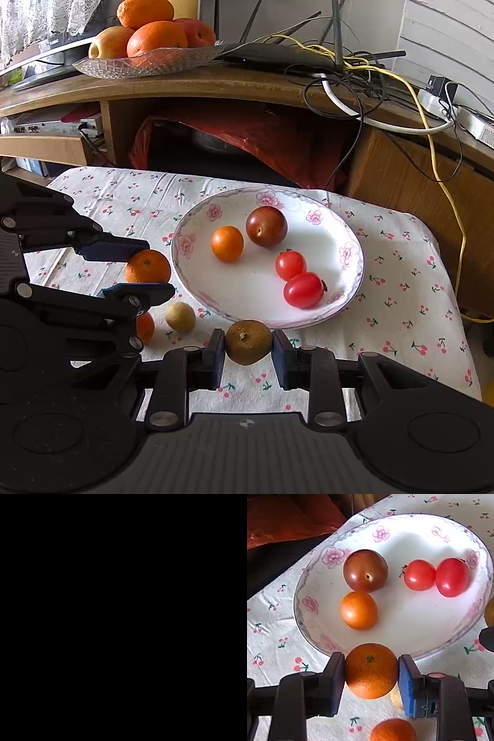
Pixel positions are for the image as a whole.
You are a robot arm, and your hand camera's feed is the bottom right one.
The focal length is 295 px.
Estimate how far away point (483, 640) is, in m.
0.149
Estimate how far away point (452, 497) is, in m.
0.358
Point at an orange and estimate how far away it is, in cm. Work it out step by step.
Location: (371, 670)
Opposite edges: (371, 643), (371, 699)
Size in the image = 699 - 643 = 56 px
Physical size ≈ 2.8 cm
Depth = focal length · physical size / size in the image = 295 · 2.8 / 56 = 14.8 cm
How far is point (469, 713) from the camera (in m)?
0.075
